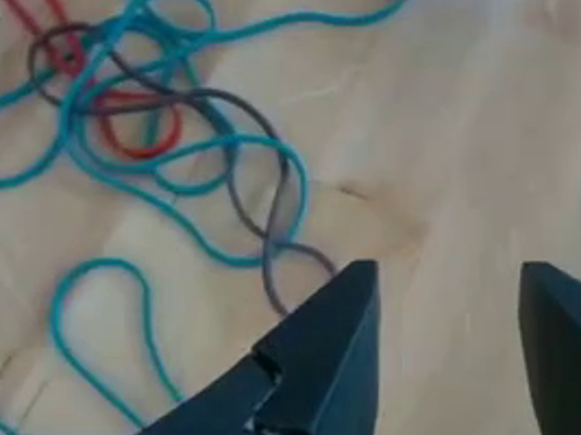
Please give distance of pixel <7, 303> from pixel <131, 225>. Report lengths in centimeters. 4.0
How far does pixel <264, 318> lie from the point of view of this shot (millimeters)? 217
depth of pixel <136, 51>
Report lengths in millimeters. 249
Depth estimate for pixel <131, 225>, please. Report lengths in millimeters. 227
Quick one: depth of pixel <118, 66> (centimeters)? 24.5
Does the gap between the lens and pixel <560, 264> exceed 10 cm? Yep
